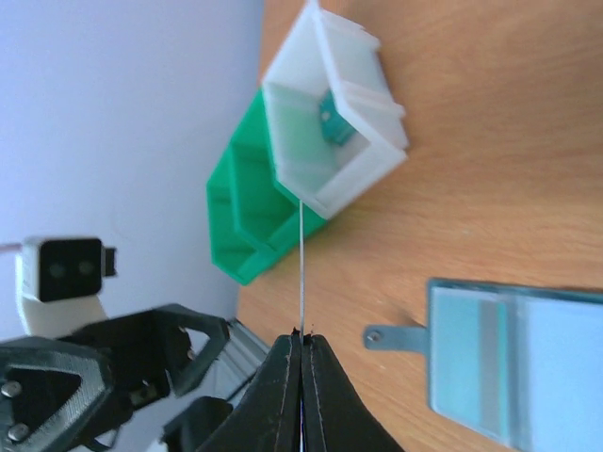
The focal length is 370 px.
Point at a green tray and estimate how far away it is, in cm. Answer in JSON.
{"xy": [252, 211], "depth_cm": 48.8}
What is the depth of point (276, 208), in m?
0.507
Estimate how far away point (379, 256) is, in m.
0.361
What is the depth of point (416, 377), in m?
0.312
